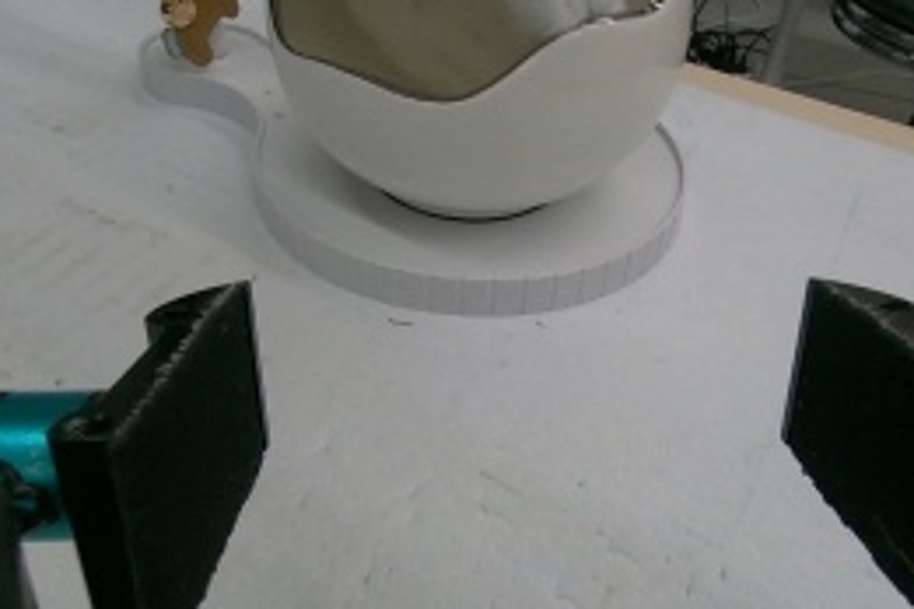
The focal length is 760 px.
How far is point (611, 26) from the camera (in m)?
0.198
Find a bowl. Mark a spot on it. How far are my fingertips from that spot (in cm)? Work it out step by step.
Where the fingertips would meet: at (525, 414), depth ≈ 11.2 cm
Bowl: at (534, 99), depth ≈ 20.5 cm
Forward = object depth - fingertip depth = 20.5 - 11.2 = 9.3 cm
Right of the fingertips ≈ 1.0 cm
Down from the fingertips ≈ -7.9 cm
Straight-line distance = sqrt(forward^2 + right^2 + down^2) = sqrt(9.3^2 + 1.0^2 + (-7.9)^2) = 12.2 cm
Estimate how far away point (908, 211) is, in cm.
31.1
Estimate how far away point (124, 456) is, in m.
0.074
